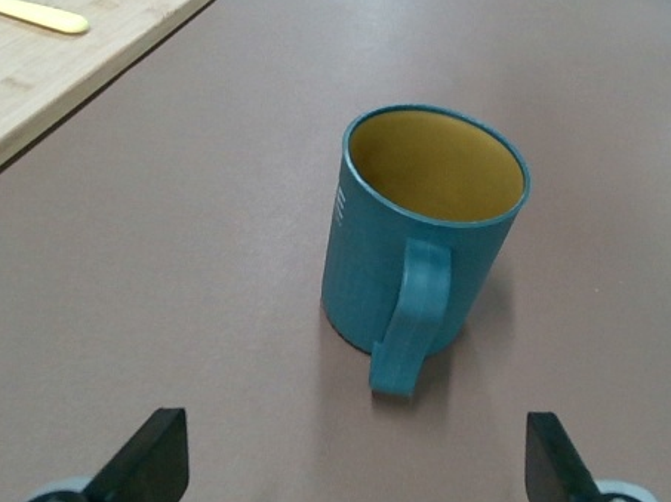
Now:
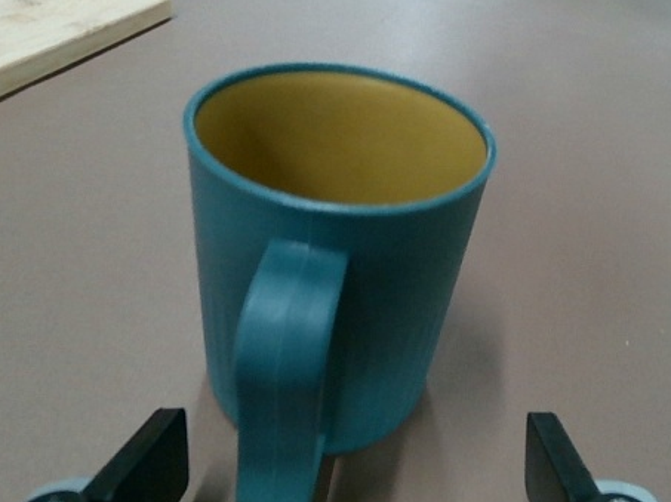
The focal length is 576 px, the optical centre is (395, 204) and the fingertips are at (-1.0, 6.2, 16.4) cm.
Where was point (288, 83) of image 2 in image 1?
[401, 120]
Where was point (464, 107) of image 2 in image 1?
[509, 145]
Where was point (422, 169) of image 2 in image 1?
[486, 192]
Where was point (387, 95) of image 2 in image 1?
[462, 132]
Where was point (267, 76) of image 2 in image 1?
[388, 113]
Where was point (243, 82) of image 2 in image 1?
[375, 117]
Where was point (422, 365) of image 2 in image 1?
[466, 309]
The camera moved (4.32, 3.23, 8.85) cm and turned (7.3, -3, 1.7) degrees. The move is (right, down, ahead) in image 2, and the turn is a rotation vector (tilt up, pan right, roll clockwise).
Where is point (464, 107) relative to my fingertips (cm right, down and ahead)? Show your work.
Match in image 1: (509, 145)
Lens distortion: small
Without the rotation = (509, 145) rotated by (-7.3, 3, -1.7) degrees = (539, 215)
Shift in y = 215 - 107 = 108 px
Pixels from centre = 215 - 204 = 11 px
Depth = (focal length * move down - pixels from centre * move ahead) / shift = (576 * 3.23 - 11 * 8.85) / 108 = (1860.48 - 97.35) / 108 = 1763.13 / 108 = 16.3 cm
Right of the camera = (x - centre x) * depth / focal length = (464 - 395) * 16.3 / 576 = 2.0 cm
Down from the camera = (y - centre y) * depth / focal length = (107 - 204) * 16.3 / 576 = -2.7 cm
Offset = (right, down, depth) - fingertips = (2.0, -2.7, 16.3) - (-1.0, 6.2, 16.4) = (3.0, -8.9, -0.1) cm
Between the fingers? no
